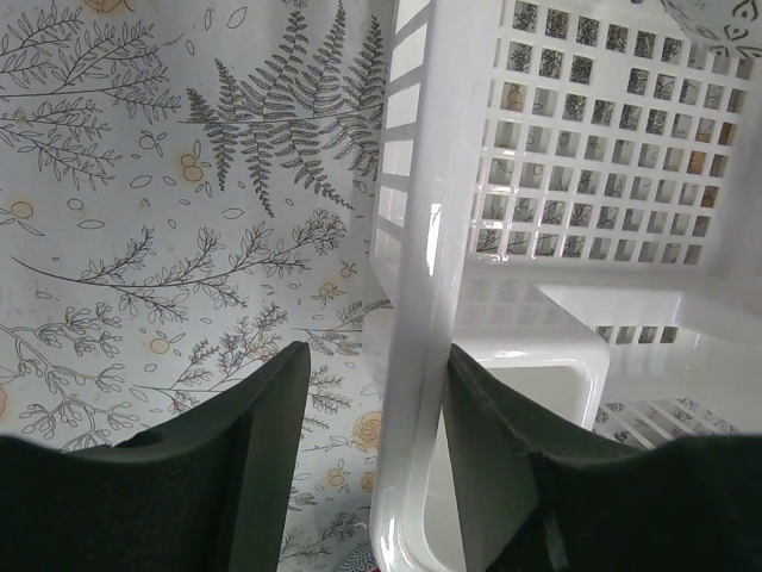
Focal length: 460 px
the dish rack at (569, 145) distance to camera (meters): 0.268
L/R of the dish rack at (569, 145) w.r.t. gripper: right
